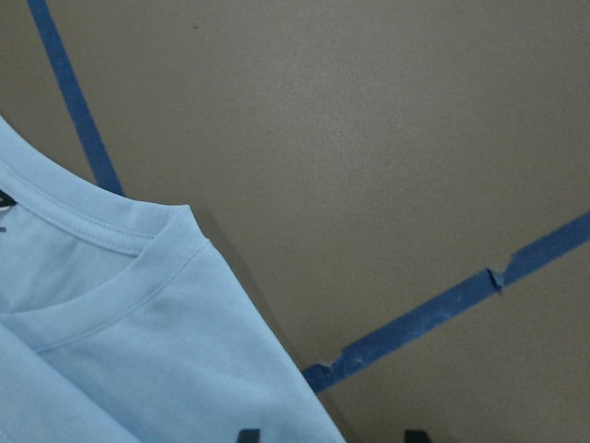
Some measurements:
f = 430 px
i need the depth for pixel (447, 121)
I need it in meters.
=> It's 0.199 meters away.
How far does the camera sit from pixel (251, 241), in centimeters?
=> It's roughly 18.8 centimeters from the lens.
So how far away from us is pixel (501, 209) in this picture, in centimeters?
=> It's 18.1 centimeters away.
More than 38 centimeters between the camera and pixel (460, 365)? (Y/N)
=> N
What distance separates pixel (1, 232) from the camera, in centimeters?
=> Approximately 20.0 centimeters.
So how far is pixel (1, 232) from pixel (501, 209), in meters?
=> Approximately 0.227 meters.
